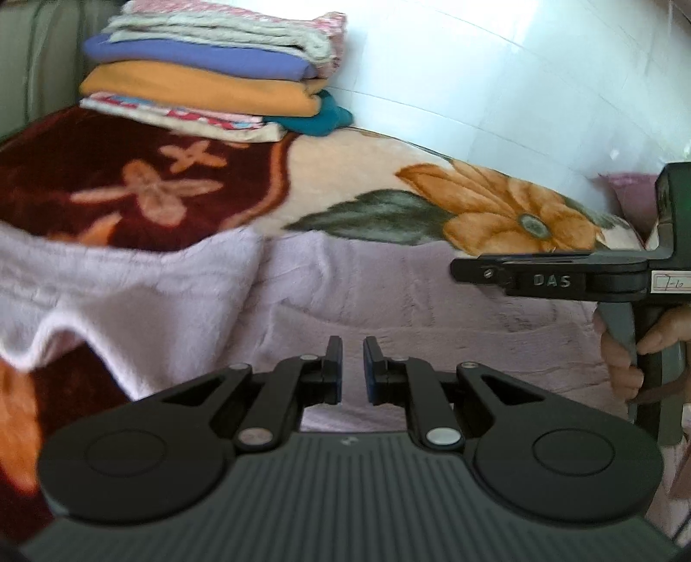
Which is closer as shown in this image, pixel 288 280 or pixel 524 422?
pixel 524 422

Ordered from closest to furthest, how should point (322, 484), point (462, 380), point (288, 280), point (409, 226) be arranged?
1. point (322, 484)
2. point (462, 380)
3. point (288, 280)
4. point (409, 226)

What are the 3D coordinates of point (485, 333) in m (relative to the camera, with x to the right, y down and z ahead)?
(0.098, 0.049, 0.213)

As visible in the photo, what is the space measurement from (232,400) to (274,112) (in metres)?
0.474

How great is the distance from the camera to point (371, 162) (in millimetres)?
509

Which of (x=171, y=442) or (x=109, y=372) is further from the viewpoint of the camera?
(x=109, y=372)

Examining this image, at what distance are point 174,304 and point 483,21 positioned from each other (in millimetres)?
812

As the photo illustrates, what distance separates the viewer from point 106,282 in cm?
18.5

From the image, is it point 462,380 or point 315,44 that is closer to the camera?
point 462,380

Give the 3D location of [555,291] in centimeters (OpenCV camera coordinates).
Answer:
(11.7, 1.4, 15.6)

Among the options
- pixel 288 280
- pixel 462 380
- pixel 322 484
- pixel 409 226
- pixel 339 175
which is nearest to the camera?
pixel 322 484

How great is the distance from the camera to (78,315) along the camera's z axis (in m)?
0.103

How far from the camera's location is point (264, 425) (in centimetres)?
6.1

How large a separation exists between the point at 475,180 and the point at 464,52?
13.41 inches

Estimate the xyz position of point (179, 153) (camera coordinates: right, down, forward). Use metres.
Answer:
(-0.242, -0.159, 0.391)

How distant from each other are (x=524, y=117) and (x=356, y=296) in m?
0.755

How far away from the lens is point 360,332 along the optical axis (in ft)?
0.675

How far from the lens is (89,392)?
0.390ft

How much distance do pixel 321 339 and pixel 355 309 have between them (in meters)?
0.038

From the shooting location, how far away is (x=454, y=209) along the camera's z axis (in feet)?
1.593

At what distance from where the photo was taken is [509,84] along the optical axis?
63.2 centimetres

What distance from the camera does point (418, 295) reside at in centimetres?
24.8

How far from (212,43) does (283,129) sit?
202 mm
